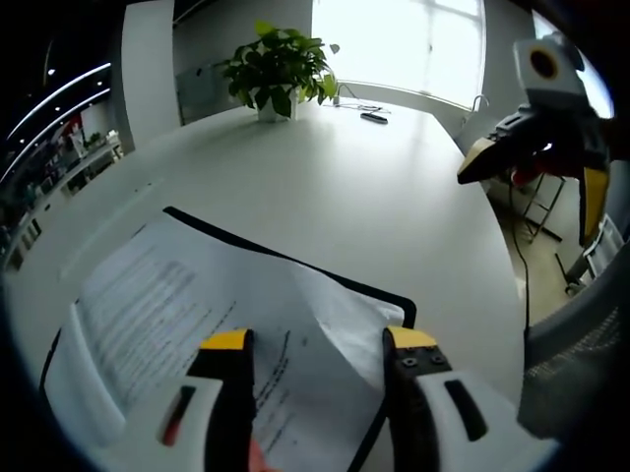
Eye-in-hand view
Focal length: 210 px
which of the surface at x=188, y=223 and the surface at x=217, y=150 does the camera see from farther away the surface at x=217, y=150
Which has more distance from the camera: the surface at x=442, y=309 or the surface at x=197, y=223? the surface at x=197, y=223
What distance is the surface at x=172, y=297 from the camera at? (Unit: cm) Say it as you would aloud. thirteen centimetres
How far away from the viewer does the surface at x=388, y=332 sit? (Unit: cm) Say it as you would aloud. ten centimetres
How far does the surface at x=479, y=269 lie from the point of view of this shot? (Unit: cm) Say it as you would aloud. seventeen centimetres
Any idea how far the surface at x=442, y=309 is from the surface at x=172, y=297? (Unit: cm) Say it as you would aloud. twenty-two centimetres
